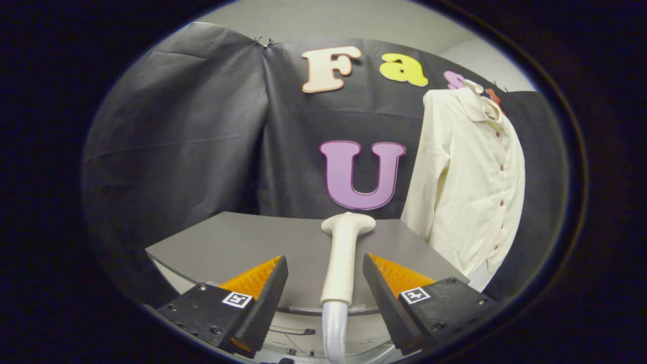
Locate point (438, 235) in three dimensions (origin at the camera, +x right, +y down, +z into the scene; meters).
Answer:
(0.211, 0.102, 0.252)

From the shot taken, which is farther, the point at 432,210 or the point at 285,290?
the point at 432,210

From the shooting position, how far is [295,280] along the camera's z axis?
0.18m

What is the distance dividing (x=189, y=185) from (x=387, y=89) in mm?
800

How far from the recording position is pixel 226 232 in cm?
29.9

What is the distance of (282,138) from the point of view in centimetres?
59.9

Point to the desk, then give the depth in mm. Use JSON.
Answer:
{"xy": [237, 247], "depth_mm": 244}

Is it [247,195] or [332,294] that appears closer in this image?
[332,294]

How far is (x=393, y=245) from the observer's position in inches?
10.58

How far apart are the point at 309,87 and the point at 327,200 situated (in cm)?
54.6

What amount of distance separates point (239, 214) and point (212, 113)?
0.37m

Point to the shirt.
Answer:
(470, 182)

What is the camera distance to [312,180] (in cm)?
65.2

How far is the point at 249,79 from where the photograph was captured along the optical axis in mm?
466

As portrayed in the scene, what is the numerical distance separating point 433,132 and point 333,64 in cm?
57.0

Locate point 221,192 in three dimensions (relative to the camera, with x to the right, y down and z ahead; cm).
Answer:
(-31.5, 1.3, 42.3)

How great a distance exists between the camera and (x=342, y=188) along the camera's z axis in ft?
2.12

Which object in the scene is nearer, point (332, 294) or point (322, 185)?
point (332, 294)

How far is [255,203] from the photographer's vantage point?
1.912 feet
